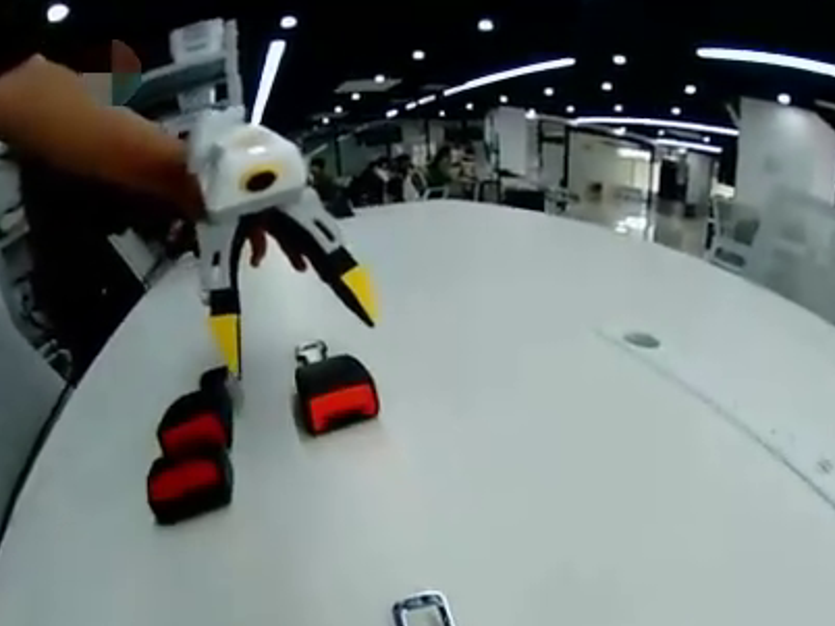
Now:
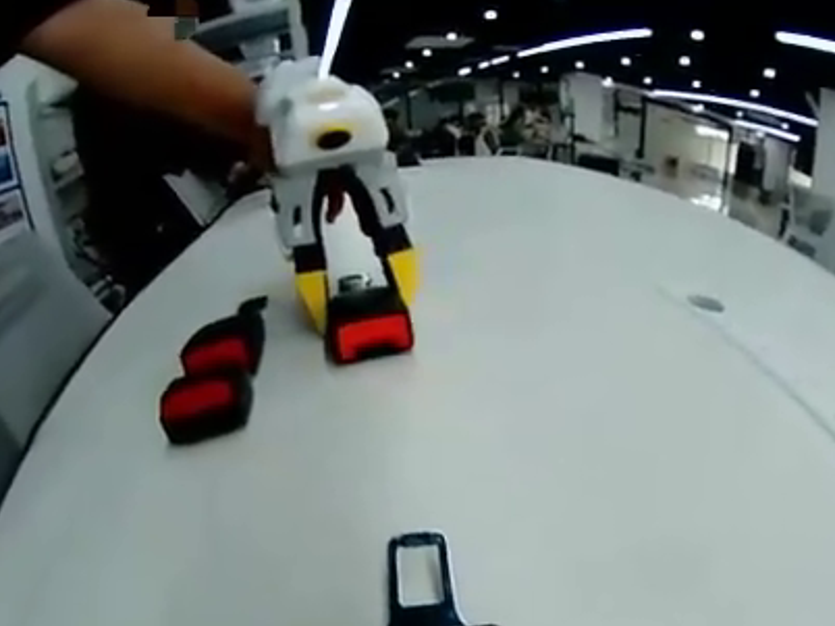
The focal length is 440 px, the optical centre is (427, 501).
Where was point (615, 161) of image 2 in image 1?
[541, 192]
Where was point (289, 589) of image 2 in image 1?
out of view
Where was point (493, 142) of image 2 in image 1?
[420, 183]
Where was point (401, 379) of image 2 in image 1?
[373, 445]
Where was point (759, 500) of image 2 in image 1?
[708, 522]
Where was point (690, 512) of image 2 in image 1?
[648, 542]
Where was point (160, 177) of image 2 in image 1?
[105, 238]
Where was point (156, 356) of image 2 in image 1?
[124, 430]
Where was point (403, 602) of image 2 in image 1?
out of view
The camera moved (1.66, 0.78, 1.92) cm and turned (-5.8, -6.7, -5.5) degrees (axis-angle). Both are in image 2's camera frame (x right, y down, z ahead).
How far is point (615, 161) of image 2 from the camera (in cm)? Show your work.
Match in image 1: (541, 192)
Lens distortion: too large to triangulate
Depth by eye ≈ 374.0 cm
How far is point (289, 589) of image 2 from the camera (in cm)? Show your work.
Match in image 1: out of view, so can't triangulate
Depth by eye ≈ 15.8 cm
